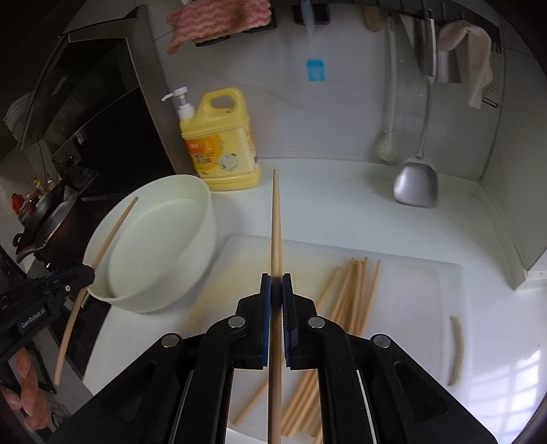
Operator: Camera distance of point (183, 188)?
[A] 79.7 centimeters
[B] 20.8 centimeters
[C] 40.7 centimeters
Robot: [C] 40.7 centimeters
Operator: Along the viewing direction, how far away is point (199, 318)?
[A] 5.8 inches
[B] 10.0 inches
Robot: [B] 10.0 inches
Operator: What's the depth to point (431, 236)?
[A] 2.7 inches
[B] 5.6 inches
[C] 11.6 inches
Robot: [C] 11.6 inches
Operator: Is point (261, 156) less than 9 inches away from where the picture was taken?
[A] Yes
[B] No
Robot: [B] No
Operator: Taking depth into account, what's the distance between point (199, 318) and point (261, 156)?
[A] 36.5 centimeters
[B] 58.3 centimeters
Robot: [A] 36.5 centimeters
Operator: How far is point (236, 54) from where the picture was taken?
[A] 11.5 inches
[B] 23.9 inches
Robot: [A] 11.5 inches
